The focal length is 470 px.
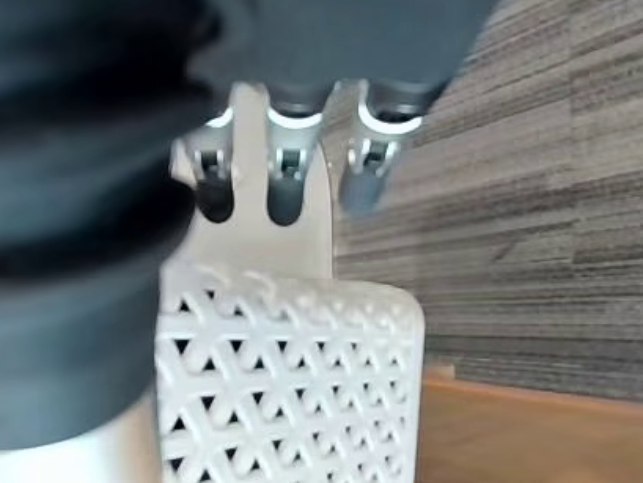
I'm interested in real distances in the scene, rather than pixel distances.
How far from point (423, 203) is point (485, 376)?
0.885 feet

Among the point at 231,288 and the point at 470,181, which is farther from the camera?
the point at 470,181

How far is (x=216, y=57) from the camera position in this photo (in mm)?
62

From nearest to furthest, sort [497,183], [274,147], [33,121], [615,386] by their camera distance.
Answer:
[33,121], [274,147], [615,386], [497,183]

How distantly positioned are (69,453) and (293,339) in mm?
131

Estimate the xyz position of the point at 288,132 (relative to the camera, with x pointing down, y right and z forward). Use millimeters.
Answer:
(-30, -10, 133)

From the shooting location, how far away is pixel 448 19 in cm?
7.1

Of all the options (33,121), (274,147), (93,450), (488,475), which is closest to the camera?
(33,121)

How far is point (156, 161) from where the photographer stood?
6.0cm

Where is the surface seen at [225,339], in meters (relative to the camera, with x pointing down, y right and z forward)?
(0.037, -0.037, 0.177)

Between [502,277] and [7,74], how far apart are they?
2.234 feet

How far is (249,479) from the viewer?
18.0 centimetres

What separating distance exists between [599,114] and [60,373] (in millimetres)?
653

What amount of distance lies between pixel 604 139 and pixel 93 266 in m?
0.64

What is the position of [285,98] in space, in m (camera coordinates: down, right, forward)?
(-0.033, -0.009, 0.113)

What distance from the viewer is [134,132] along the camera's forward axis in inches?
2.07

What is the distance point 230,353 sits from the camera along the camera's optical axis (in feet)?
0.58

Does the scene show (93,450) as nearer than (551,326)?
Yes

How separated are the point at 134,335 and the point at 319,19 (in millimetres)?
52

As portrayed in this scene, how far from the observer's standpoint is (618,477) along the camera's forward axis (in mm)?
283

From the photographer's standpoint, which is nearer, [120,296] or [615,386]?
[120,296]

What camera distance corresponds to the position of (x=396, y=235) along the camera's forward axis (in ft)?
2.62

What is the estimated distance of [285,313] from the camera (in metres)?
0.20
